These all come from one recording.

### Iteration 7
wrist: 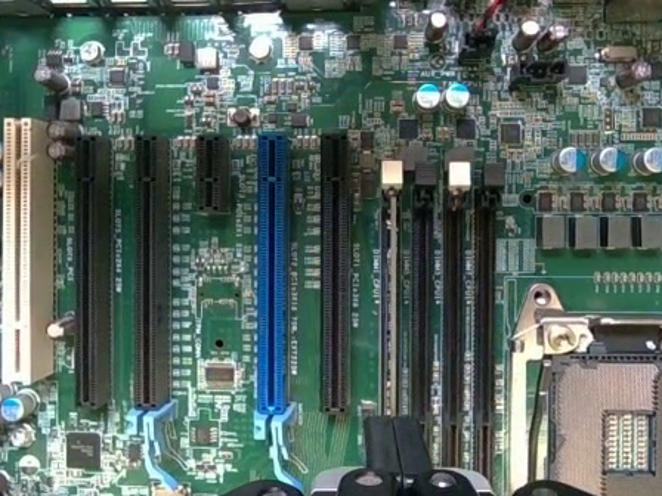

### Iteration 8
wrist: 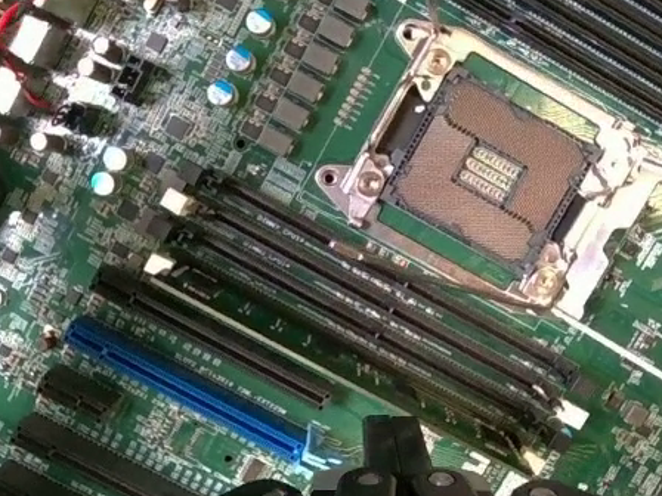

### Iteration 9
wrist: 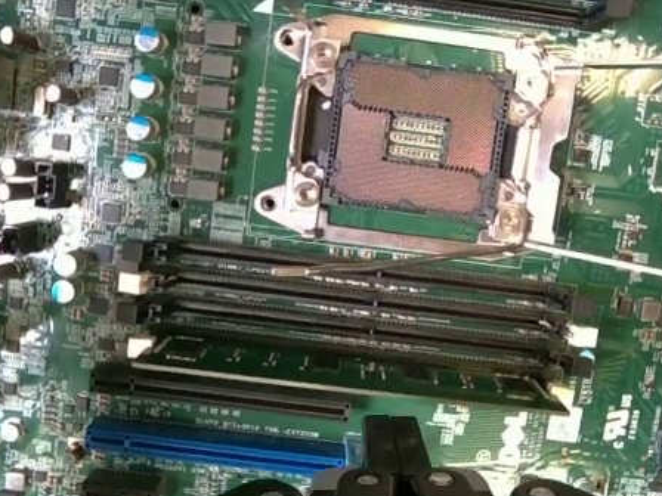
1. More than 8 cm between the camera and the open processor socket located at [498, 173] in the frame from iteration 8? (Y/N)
Y
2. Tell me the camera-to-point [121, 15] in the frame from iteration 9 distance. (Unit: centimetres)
19.3 cm
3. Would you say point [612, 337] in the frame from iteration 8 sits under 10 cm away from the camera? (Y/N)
N
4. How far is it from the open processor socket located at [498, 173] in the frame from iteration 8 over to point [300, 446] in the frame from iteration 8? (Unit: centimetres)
11.6 cm
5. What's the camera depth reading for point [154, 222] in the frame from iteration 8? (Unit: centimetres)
18.5 cm
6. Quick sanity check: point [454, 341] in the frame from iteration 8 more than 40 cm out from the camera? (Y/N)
N
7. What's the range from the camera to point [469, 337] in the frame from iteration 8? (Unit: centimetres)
20.7 cm
